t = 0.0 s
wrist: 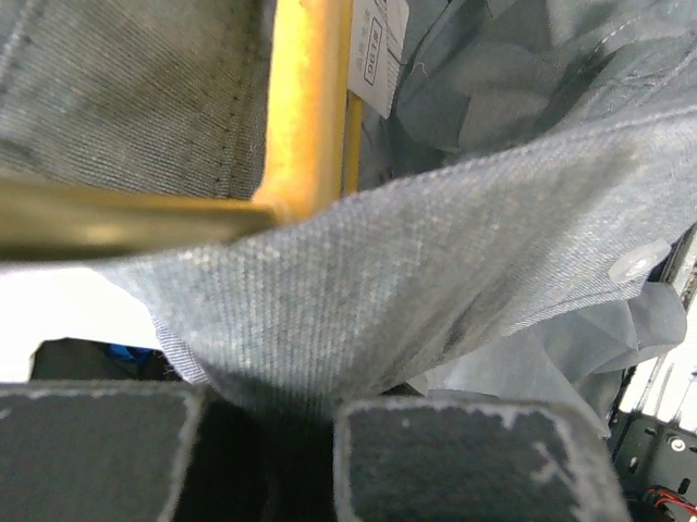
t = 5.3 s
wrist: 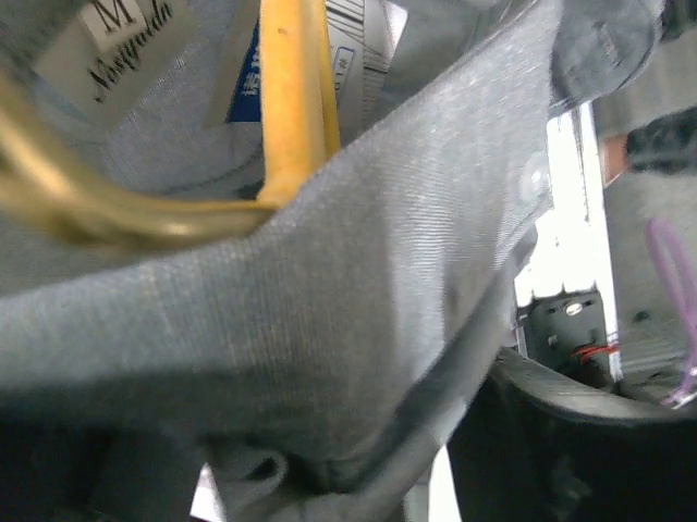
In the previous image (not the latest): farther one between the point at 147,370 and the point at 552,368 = point at 147,370
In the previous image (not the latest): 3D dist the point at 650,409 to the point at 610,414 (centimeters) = 3.4
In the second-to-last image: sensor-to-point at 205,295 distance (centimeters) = 5.4
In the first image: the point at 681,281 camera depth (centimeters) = 37.4
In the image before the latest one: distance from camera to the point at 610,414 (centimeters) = 39.3
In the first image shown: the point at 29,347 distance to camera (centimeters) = 42.1
